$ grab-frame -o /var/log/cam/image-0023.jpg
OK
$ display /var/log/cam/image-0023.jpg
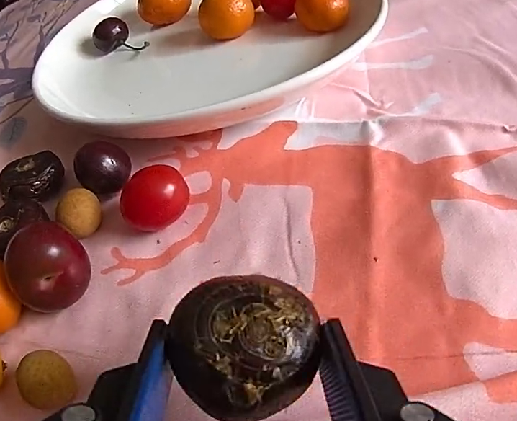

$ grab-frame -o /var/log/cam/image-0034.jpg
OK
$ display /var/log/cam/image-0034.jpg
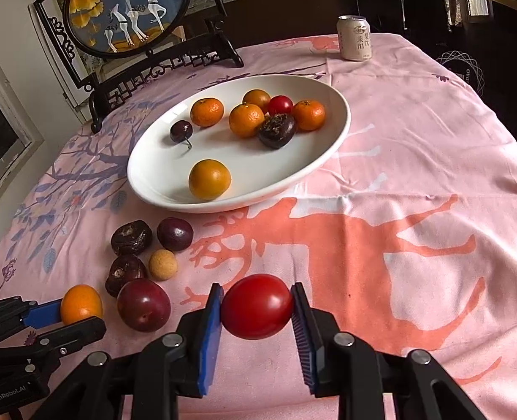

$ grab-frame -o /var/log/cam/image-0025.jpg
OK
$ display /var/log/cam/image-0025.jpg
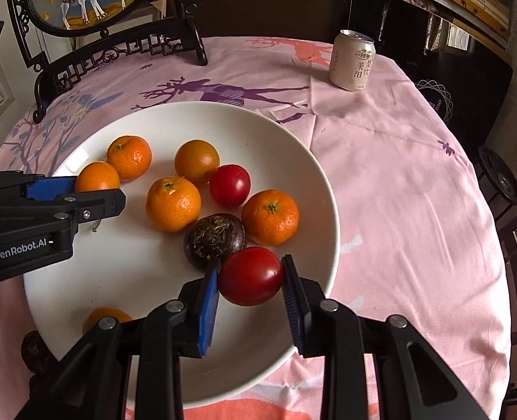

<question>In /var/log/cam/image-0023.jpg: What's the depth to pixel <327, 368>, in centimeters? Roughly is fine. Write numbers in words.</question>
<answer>Ten centimetres</answer>
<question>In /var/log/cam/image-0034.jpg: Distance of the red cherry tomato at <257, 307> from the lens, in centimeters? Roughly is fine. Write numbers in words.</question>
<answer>Ten centimetres</answer>
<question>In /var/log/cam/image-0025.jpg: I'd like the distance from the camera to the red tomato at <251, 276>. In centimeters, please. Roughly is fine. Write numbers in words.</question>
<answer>Ten centimetres</answer>
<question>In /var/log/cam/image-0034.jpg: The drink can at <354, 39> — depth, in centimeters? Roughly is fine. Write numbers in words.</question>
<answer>Thirty-eight centimetres</answer>
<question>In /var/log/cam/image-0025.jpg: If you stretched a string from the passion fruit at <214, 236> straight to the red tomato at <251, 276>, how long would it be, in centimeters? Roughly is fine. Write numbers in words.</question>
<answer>Four centimetres</answer>
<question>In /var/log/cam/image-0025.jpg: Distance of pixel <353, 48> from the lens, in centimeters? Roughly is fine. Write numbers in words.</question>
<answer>Twenty-five centimetres</answer>
